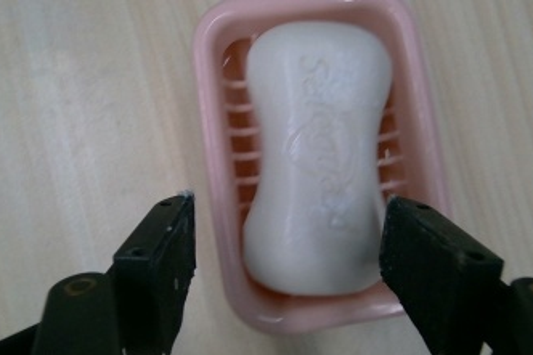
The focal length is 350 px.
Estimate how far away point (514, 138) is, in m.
0.164
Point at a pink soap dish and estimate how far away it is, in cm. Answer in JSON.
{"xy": [275, 312], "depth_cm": 12.2}
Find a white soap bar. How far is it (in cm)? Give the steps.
Position in the image: (318, 69)
Opposite edges: (315, 295), (320, 22)
Span in the image = sqrt((320 - 315)^2 + (295 - 22)^2) = 273 px
Physical span: about 9.0 cm
Depth = focal length * physical span / span in the image = 350 * 9.0 / 273 = 11.5 cm
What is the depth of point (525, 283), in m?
0.065
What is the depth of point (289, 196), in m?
0.110
